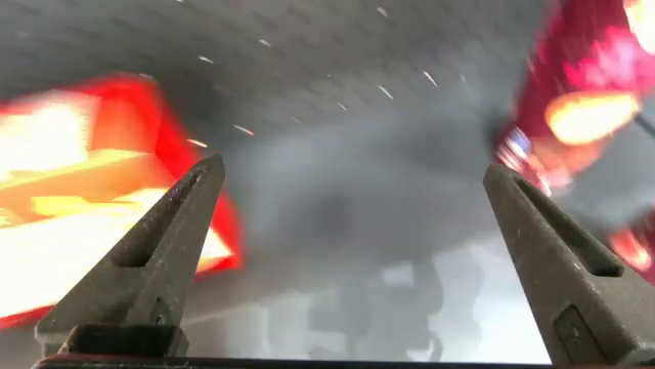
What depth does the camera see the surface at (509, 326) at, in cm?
Its depth is about 22 cm.
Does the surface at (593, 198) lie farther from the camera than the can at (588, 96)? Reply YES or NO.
YES.
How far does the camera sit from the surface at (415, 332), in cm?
The camera is 23 cm from the surface at (415, 332).
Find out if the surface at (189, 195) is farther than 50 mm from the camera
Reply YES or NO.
YES.
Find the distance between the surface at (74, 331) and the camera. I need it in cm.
6 cm.
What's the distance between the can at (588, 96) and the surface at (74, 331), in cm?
About 26 cm apart.
